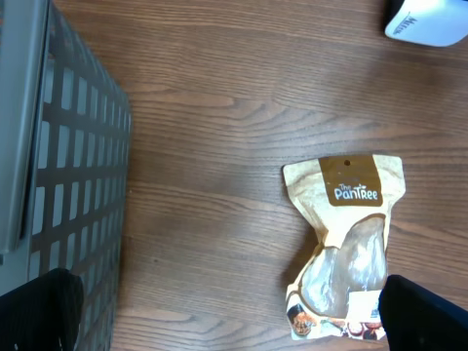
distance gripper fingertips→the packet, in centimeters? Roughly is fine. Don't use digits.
Thirty-one centimetres.
